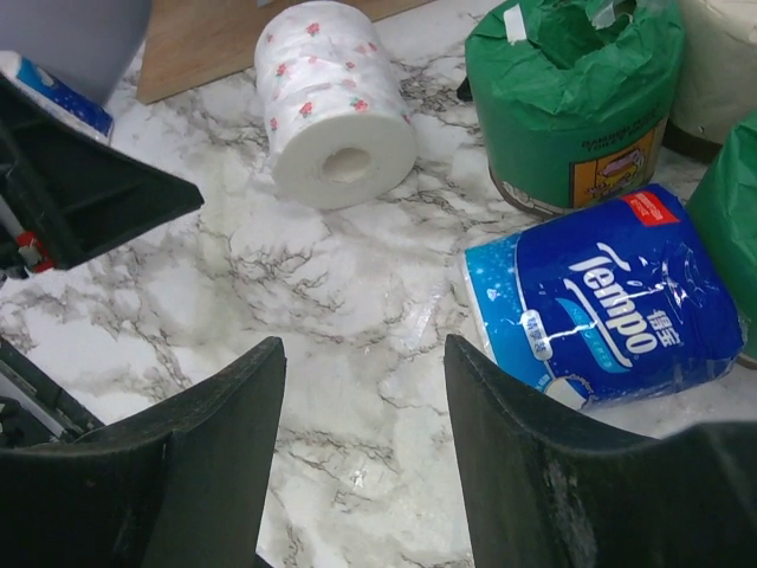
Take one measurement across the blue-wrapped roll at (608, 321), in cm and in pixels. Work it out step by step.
Actual size ≈ 9.9 cm
Endpoints: (570, 213), (635, 398)
Apparent size = √((635 − 570)² + (398 − 213)²) = 196 px
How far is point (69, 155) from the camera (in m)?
0.22
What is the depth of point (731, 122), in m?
0.26
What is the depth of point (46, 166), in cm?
21.0
